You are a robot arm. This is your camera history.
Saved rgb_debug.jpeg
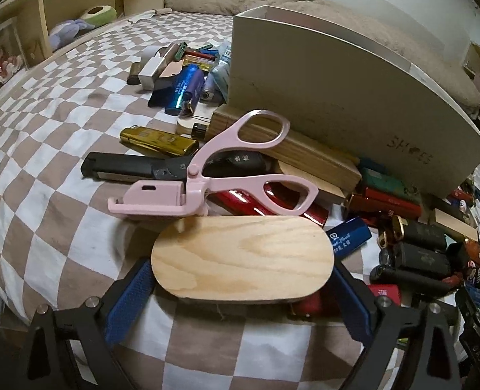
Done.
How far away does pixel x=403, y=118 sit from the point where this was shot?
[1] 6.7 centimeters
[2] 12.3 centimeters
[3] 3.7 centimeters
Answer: 2
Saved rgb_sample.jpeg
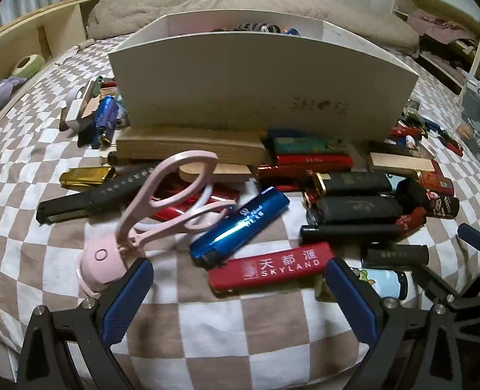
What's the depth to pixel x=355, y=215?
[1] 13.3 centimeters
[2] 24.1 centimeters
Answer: 1
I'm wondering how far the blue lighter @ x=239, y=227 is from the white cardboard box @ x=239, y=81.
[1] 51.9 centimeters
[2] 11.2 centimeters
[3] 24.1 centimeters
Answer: 2
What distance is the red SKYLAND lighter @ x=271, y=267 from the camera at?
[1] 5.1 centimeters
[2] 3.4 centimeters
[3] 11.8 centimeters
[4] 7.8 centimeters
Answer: 3
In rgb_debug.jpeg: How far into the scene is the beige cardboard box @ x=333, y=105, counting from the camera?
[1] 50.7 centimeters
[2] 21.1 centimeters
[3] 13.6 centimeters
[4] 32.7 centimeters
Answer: 3
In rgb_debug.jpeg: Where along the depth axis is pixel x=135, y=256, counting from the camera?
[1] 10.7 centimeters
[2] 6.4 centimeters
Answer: 1
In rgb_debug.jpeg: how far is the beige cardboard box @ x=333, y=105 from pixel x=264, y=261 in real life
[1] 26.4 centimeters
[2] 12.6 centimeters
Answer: 2
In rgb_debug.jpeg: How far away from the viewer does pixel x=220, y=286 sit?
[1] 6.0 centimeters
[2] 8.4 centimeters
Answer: 2
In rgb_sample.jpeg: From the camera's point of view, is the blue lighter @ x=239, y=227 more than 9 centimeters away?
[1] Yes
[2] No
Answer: 1
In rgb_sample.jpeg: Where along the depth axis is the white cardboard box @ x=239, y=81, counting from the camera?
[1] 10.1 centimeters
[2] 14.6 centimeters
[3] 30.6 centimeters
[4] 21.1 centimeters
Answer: 2
